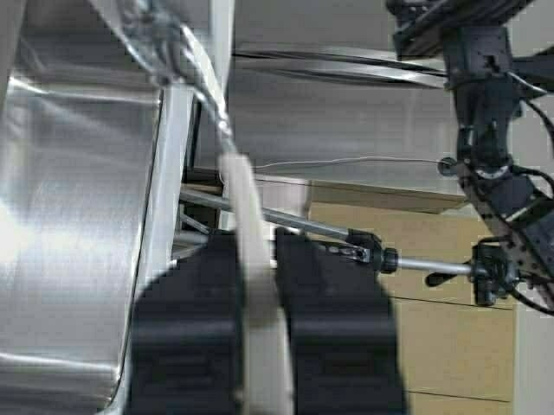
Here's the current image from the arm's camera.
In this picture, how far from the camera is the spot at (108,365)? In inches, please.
It's roughly 24.8 inches from the lens.

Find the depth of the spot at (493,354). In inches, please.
83.3 inches or so.

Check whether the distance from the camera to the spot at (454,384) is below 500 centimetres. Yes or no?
Yes.

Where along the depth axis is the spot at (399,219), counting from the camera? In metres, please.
It's 2.152 metres away.

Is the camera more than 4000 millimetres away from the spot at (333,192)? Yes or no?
No.

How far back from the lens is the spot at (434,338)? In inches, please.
Roughly 83.4 inches.

